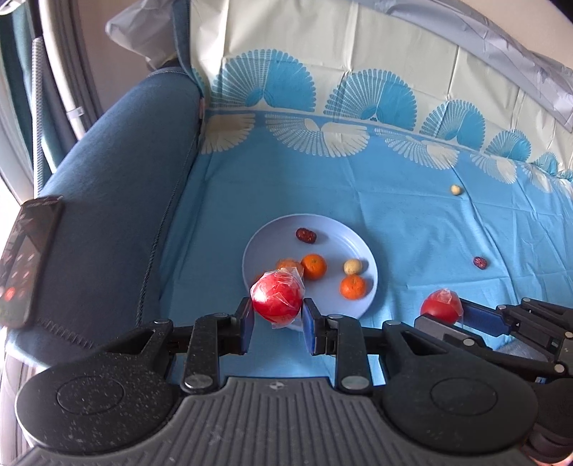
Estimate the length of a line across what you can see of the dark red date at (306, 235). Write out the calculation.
Physical span ≈ 3.3 cm
Edges: (295, 231), (316, 239)
Span in the image = √((316 - 295)² + (239 - 231)²) = 22 px
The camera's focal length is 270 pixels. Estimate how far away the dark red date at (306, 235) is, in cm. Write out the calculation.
Distance from the camera = focal length · physical span / span in the image = 270 · 3.3 / 22 = 40.5 cm
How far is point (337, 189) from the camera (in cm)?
50.5
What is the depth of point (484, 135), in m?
0.628
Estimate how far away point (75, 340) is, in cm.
17.8
